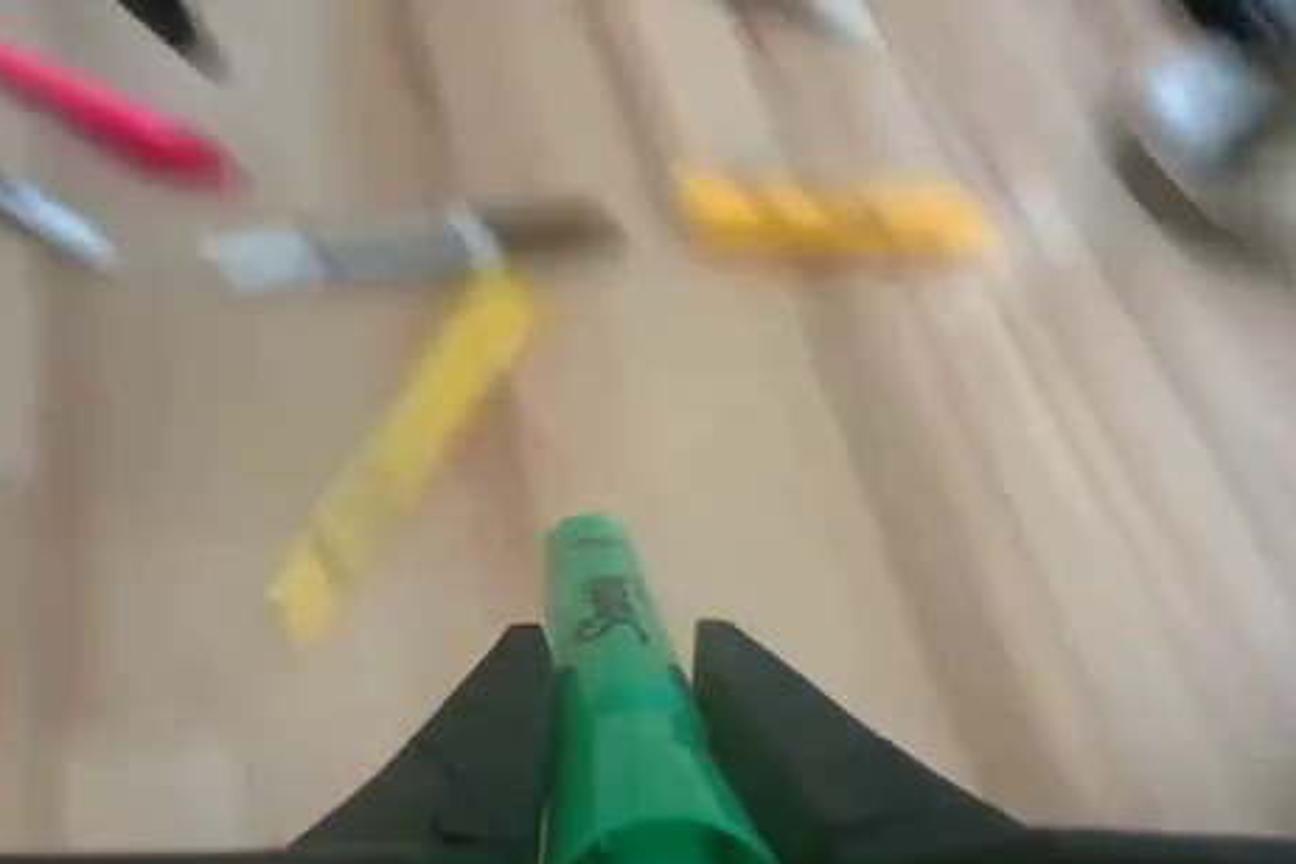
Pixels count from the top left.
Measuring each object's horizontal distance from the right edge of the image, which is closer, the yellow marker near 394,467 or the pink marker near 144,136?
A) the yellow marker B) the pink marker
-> A)
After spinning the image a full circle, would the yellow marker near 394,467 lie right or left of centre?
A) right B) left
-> B)
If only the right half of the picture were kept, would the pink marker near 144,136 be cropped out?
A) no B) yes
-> B)
